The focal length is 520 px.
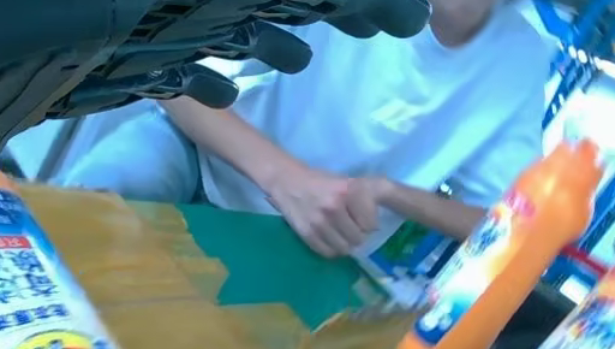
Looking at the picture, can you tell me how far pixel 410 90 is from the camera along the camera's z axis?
81.3cm

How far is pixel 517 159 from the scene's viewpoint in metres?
0.899

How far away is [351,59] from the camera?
0.803m

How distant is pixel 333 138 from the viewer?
834 mm

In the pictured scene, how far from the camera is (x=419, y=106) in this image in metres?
0.817

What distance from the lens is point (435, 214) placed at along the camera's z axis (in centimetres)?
83.2

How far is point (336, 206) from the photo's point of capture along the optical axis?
64.8 cm
